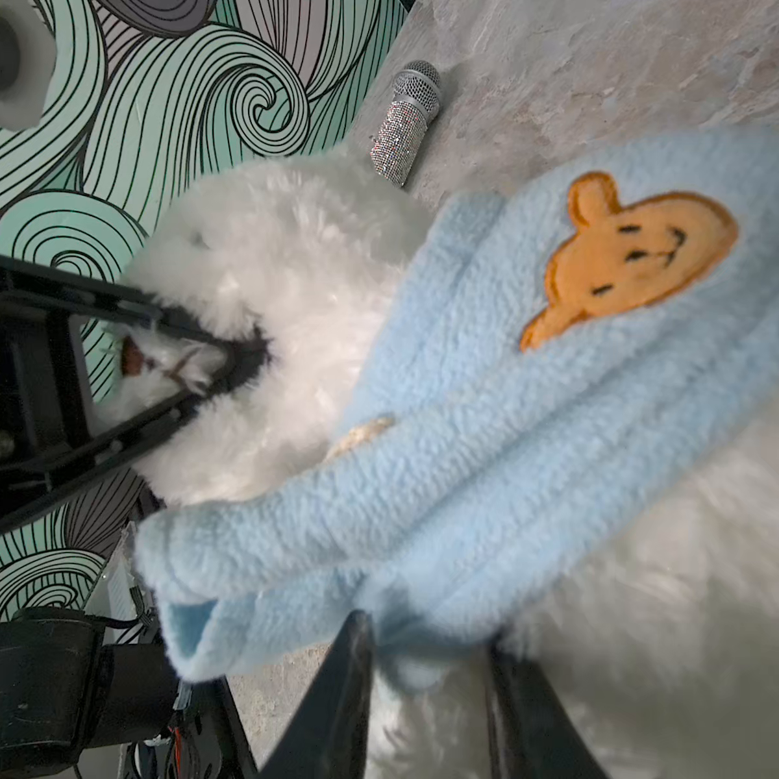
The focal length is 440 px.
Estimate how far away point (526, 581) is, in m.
0.069
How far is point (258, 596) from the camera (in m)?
0.091
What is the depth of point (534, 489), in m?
0.069
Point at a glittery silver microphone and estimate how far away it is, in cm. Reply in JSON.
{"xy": [418, 95], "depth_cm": 41.1}
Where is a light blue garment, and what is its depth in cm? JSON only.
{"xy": [531, 447], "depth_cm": 7.0}
